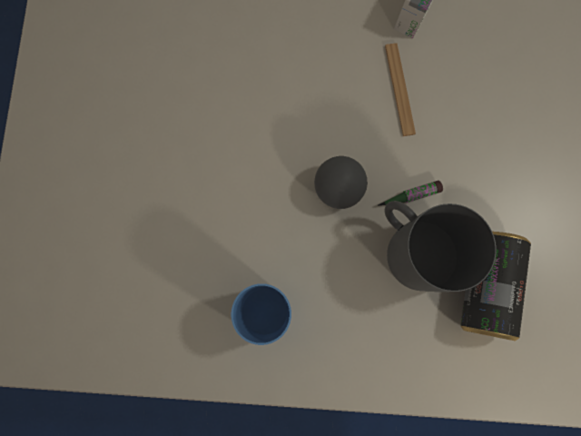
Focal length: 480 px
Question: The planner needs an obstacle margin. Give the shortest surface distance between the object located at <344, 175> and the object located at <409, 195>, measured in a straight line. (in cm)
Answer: Approx. 3cm

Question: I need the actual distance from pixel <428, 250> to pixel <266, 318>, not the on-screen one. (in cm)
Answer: Approx. 22cm

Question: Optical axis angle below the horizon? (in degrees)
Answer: Approx. 81 deg

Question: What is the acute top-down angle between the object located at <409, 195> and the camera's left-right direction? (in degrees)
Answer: Approx. 17 deg

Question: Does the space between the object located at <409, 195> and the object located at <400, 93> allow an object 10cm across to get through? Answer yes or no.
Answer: No

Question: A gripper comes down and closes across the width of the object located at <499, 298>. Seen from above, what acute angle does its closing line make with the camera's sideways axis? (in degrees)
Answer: Approx. 9 deg

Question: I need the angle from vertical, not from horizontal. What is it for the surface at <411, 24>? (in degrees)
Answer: Approx. 0 deg

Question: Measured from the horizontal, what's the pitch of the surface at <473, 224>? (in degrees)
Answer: Approx. 90 deg

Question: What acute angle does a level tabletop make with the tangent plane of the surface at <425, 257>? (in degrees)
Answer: Approx. 0 deg

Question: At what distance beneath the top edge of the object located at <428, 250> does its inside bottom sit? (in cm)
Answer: Approx. 11cm

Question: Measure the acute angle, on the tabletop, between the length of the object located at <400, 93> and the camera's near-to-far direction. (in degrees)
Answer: Approx. 12 deg

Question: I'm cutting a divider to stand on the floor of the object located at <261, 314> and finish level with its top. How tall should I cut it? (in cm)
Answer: Approx. 9cm

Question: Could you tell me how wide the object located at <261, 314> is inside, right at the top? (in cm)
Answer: Approx. 6cm

